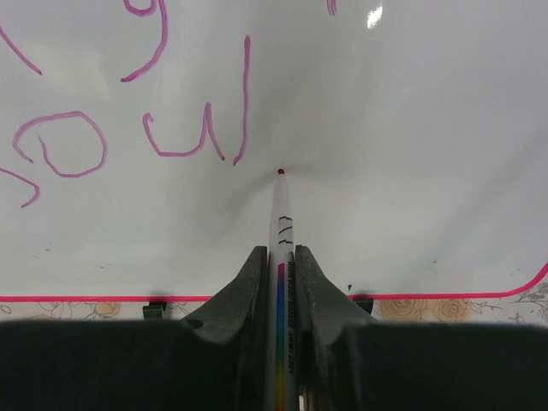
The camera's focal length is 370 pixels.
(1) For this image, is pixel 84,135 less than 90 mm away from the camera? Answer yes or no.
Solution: No.
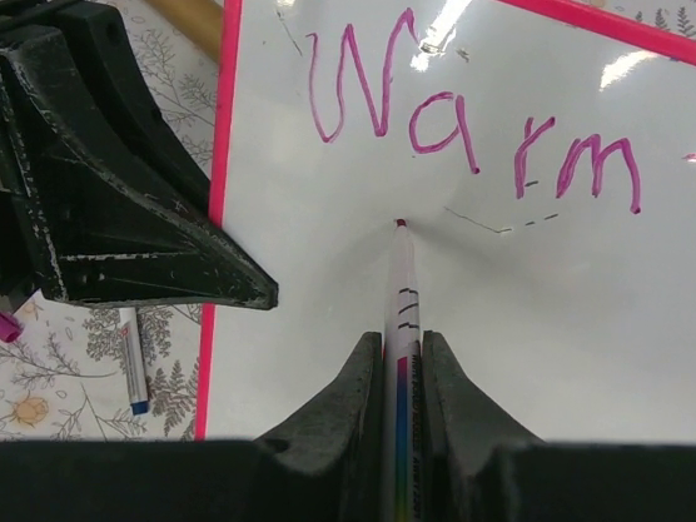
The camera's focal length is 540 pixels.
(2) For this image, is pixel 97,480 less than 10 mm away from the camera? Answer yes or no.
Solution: No.
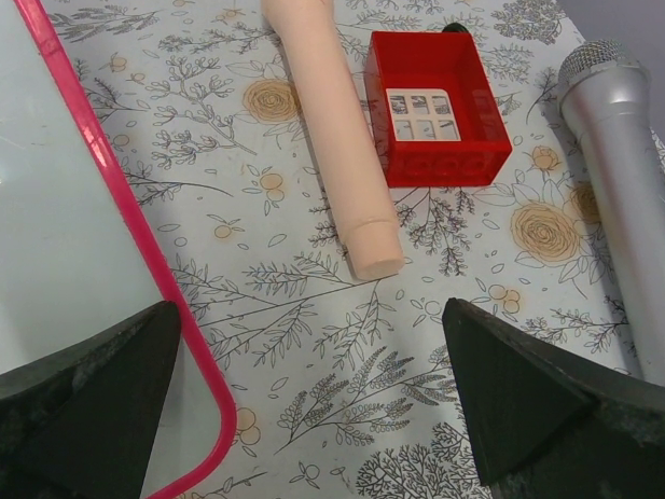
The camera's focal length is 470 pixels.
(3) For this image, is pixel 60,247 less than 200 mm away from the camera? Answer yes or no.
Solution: Yes.
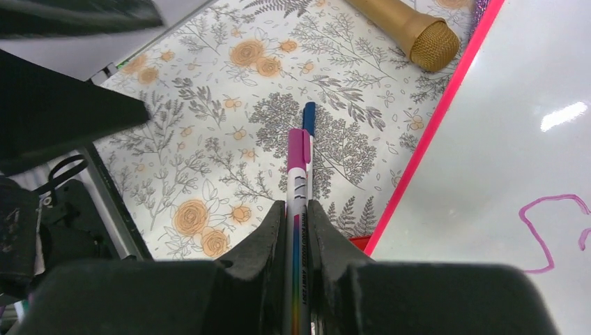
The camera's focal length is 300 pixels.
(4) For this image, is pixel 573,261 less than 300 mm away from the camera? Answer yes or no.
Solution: Yes.
